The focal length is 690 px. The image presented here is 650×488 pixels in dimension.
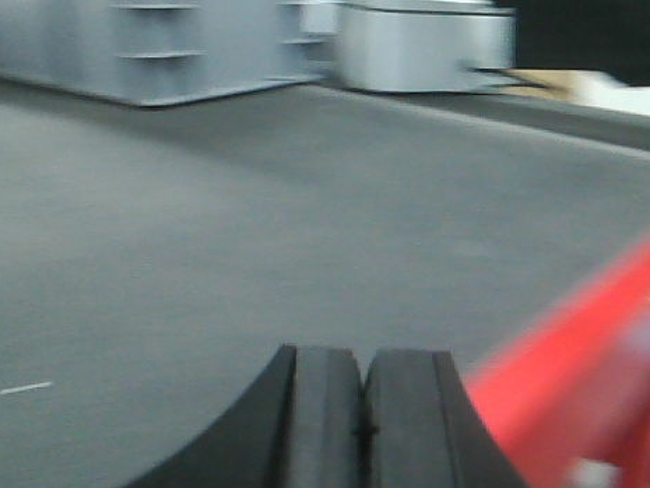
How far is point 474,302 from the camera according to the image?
44.5 cm

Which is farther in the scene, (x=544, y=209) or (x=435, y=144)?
(x=435, y=144)

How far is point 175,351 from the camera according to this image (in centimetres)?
39.7

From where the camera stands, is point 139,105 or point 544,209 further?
point 139,105

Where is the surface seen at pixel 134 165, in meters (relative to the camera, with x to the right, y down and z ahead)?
(-0.208, -0.086, 0.766)

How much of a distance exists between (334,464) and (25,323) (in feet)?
1.283

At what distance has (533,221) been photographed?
0.612m

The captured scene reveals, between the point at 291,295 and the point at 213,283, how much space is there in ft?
0.219

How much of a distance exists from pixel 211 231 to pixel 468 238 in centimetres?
21.2

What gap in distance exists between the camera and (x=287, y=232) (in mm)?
526

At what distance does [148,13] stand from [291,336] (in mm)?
675

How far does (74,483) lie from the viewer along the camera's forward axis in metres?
0.301

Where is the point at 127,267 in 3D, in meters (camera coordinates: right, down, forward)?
(-0.145, 0.018, 0.516)

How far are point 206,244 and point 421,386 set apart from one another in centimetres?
46.5

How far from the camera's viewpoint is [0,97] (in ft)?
3.515

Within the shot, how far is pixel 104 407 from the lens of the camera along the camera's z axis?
35.4 centimetres

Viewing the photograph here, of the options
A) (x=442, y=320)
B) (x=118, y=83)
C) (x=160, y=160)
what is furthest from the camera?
(x=118, y=83)

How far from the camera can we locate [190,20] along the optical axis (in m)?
0.975

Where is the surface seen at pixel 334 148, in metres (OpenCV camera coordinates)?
(0.012, -0.119, 0.862)

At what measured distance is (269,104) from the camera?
3.492ft

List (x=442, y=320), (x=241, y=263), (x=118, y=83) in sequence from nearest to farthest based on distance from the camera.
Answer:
(x=442, y=320)
(x=241, y=263)
(x=118, y=83)

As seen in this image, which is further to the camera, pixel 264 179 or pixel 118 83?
pixel 118 83

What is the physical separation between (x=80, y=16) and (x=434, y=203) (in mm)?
572
